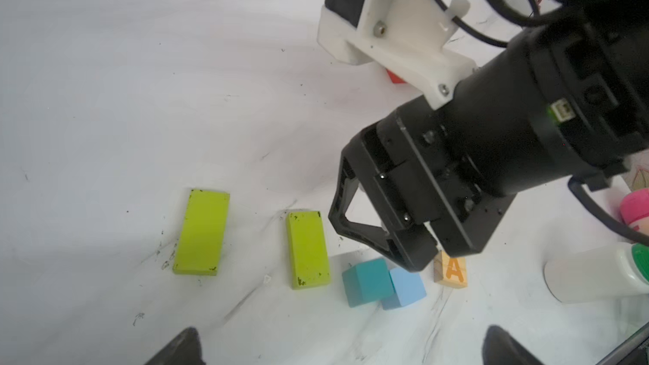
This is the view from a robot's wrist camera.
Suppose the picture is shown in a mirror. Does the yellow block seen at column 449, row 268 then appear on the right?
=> no
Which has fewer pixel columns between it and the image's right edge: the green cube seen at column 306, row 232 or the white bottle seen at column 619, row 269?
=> the white bottle
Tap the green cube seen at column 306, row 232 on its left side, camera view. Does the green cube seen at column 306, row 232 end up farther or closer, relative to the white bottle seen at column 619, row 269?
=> closer
